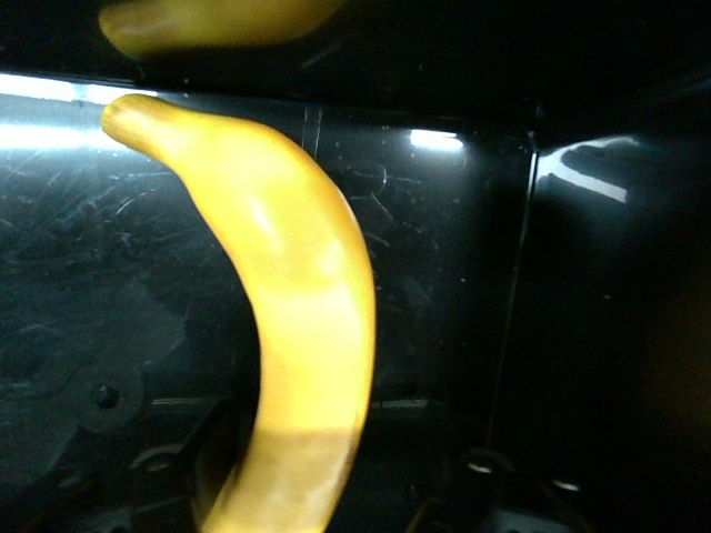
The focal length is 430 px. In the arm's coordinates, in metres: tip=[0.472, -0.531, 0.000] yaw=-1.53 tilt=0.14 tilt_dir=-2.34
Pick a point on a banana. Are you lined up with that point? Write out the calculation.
Banana: pixel (141, 28)
Spot straight below the gripper: (332, 434)
Error right in the picture ≈ -0.042 m
Error up in the picture ≈ 0.129 m
Picture right, in the arm's axes = (cos(yaw), sin(yaw)) = (cos(-1.53), sin(-1.53)) = (0.041, -0.999)
Picture up, in the arm's axes = (-sin(yaw), cos(yaw)) = (0.999, 0.041)
Move = error right * picture right + error up * picture up = -0.042 * (0.041, -0.999) + 0.129 * (0.999, 0.041) = (0.127, 0.047) m
Goal = tip + move = (0.472, -0.531) + (0.127, 0.047) = (0.599, -0.484) m
Distance to move = sqrt(0.127^2 + 0.047^2) = 0.135 m
Lined up (within 0.02 m)? 0.135 >= 0.02, so no
